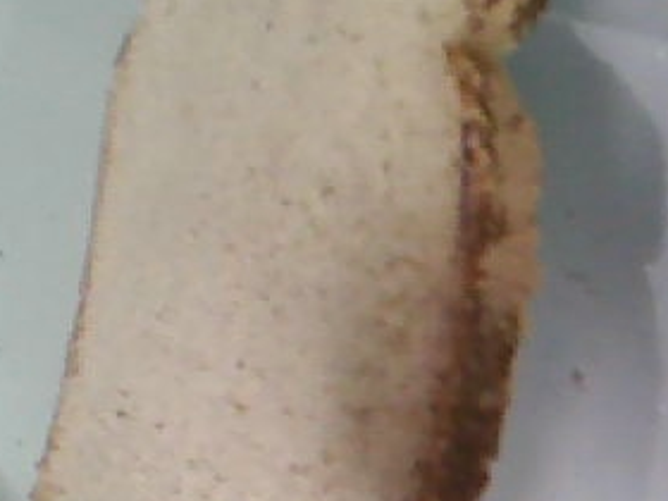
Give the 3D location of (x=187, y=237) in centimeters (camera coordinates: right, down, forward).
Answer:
(-2.5, -0.2, 20.6)

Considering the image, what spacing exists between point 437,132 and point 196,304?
2.54 inches

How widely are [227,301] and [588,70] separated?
69mm

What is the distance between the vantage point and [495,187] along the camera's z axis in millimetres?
151

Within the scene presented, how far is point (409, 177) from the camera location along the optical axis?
16.0 cm

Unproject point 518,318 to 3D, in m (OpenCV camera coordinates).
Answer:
(0.025, 0.009, 0.155)

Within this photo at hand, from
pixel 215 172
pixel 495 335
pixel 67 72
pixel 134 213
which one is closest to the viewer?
pixel 495 335

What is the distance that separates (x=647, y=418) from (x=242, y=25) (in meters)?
0.09

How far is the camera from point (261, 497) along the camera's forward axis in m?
0.18

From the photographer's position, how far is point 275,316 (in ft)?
0.60

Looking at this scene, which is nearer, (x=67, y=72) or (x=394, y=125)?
(x=394, y=125)

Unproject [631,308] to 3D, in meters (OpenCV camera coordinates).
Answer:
(0.046, 0.009, 0.178)

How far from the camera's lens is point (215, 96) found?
0.20 meters

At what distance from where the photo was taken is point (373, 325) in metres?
0.16

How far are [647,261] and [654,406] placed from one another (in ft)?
0.07

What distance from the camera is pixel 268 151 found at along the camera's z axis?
18.7 centimetres

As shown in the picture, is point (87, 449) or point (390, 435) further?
point (87, 449)

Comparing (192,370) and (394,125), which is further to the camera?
(192,370)

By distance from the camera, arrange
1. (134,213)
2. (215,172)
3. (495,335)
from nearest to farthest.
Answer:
(495,335) < (215,172) < (134,213)

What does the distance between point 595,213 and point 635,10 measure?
31 millimetres

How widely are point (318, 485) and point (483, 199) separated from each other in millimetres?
50

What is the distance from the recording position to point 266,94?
0.619ft

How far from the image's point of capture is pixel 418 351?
0.512 feet
